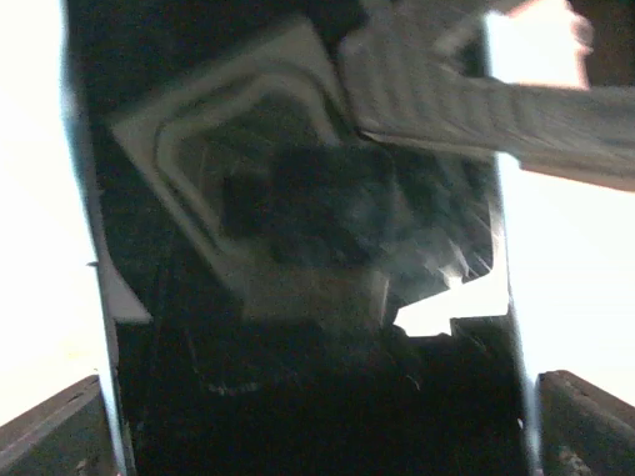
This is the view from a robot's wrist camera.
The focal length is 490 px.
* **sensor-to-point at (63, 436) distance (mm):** 78
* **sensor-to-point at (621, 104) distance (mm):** 69
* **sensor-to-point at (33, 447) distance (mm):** 70
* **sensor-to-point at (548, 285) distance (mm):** 322
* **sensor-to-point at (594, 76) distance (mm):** 106
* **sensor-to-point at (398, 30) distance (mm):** 76
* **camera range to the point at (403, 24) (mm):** 75
